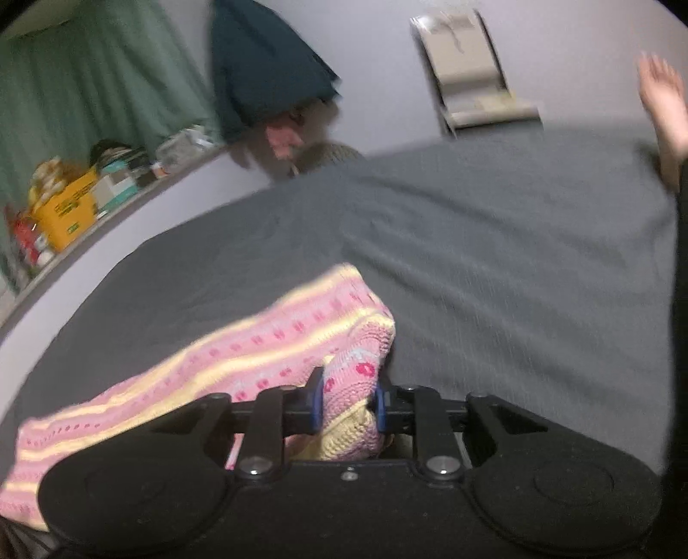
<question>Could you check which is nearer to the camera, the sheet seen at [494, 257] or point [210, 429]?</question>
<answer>point [210, 429]</answer>
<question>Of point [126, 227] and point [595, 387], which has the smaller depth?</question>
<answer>point [595, 387]</answer>
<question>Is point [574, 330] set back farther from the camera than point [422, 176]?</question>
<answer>nope</answer>
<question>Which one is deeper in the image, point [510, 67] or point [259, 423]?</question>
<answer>point [510, 67]</answer>
